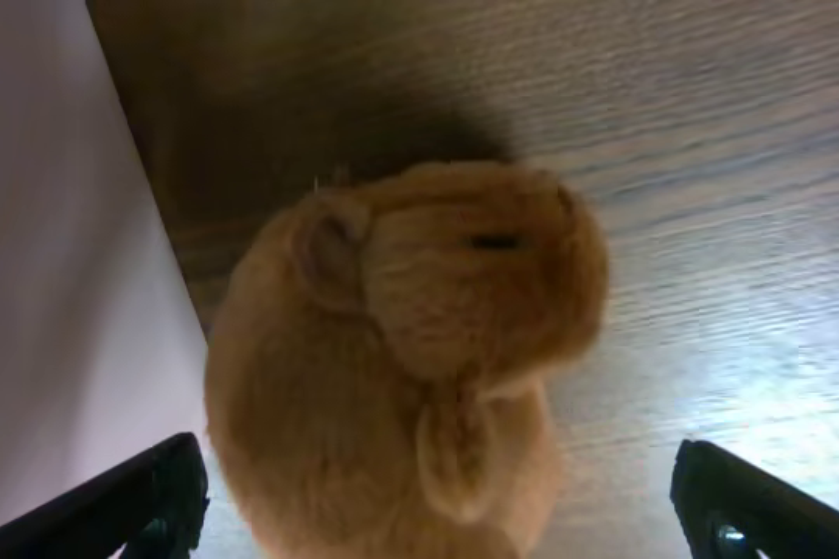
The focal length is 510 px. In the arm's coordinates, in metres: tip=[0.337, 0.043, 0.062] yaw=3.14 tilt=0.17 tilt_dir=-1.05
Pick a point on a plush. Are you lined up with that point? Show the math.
Plush: pixel (404, 357)
Where the gripper would land: (445, 457)
Offset right in the picture ≈ -0.009 m
Offset up in the picture ≈ 0.018 m
Picture right, in the arm's axes = (cos(yaw), sin(yaw)) = (cos(3.14), sin(3.14)) = (-1.000, 0.002)
Picture up, in the arm's axes = (-sin(yaw), cos(yaw)) = (-0.002, -1.000)
Move = offset right × picture right + offset up × picture up = -0.009 × (-1.000, 0.002) + 0.018 × (-0.002, -1.000) = (0.009, -0.018) m
Goal = tip + move = (0.337, 0.043) + (0.009, -0.018) = (0.346, 0.025) m
Distance to move = √(0.009² + (-0.018)²) = 0.02012 m
Lined up (within 0.02 m)? 0.02012 ≥ 0.02, so no
